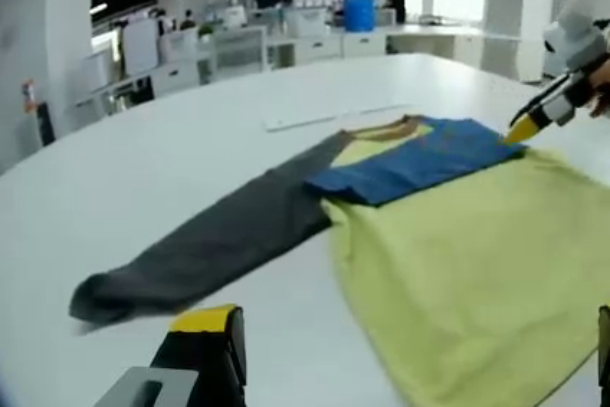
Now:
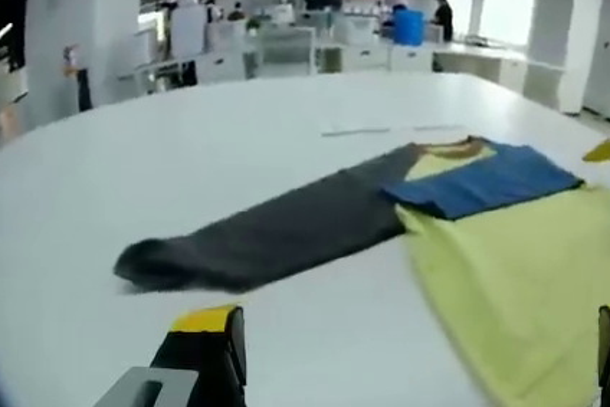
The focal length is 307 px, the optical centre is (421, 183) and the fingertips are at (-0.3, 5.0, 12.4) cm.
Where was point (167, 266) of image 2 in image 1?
[112, 300]
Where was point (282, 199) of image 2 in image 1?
[210, 210]
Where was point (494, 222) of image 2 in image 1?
[422, 203]
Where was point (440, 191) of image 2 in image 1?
[366, 177]
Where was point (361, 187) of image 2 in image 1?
[285, 184]
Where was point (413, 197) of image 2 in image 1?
[337, 186]
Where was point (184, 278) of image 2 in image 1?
[128, 308]
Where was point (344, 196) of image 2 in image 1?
[268, 196]
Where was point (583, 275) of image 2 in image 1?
[529, 252]
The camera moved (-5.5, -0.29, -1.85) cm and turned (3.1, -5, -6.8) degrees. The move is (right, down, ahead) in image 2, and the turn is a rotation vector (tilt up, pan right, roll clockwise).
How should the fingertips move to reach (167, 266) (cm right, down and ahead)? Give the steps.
In image 1: (112, 300)
Lens distortion: too large to triangulate
Estimated depth ≈ 20.0 cm
Right of the camera ≈ -23.2 cm
Down from the camera ≈ 7.7 cm
Offset = (right, down, depth) - fingertips = (-23.2, 7.7, 20.0) - (-0.3, 5.0, 12.4) = (-22.9, 2.7, 7.6) cm
Would closing now pinch that exact spot? no
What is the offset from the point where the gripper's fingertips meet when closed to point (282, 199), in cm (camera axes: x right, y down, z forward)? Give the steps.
In image 1: (210, 210)
Lens distortion: too large to triangulate
Estimated depth ≈ 32.5 cm
Right of the camera ≈ -15.9 cm
Down from the camera ≈ 1.8 cm
Offset = (right, down, depth) - fingertips = (-15.9, 1.8, 32.5) - (-0.3, 5.0, 12.4) = (-15.6, -3.2, 20.1) cm
Would closing now pinch that exact spot? no
